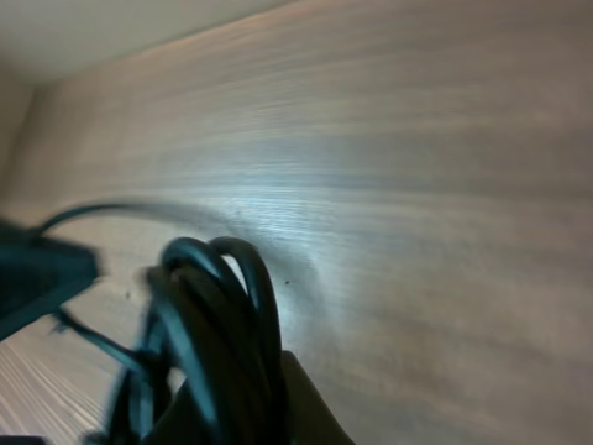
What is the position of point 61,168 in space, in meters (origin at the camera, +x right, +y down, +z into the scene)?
(-0.412, -0.095, 0.661)

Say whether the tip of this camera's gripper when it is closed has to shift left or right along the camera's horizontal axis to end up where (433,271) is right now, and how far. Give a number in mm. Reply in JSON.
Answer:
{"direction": "right", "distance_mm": 106}

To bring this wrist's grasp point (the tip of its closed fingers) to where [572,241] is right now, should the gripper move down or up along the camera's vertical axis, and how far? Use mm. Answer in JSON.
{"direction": "up", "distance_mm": 23}

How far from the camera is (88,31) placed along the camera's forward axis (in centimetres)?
61.7

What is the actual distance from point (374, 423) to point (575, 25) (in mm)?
312

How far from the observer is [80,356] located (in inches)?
18.54

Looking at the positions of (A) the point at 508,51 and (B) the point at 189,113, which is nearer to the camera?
(A) the point at 508,51

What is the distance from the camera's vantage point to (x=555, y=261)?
26.2cm

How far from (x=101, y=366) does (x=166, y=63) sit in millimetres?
428

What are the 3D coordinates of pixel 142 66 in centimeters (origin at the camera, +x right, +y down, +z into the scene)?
(-24.6, -25.0, 61.6)

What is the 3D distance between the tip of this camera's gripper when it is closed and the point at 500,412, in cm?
21.9

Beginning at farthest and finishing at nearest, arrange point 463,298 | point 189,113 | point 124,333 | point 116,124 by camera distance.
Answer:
point 116,124 > point 189,113 > point 124,333 > point 463,298

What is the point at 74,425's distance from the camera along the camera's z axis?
0.44m

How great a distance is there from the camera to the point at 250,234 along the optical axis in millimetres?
393

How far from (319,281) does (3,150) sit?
828 millimetres

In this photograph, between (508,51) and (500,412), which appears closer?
(500,412)

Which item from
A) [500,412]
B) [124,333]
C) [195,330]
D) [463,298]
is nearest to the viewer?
[195,330]

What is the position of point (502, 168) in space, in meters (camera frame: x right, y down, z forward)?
(0.143, -0.038, 0.295)

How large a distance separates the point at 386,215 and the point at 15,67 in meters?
0.88

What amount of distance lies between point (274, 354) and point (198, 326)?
0.02 meters

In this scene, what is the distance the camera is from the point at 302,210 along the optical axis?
0.37 m

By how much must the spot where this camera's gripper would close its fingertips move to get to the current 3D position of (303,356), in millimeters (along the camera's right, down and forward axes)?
(15, 73, 230)

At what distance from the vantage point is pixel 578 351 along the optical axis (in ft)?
0.80

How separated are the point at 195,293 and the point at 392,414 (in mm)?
235

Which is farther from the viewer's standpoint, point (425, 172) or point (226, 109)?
point (226, 109)

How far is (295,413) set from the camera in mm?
65

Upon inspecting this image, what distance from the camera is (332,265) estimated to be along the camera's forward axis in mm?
338
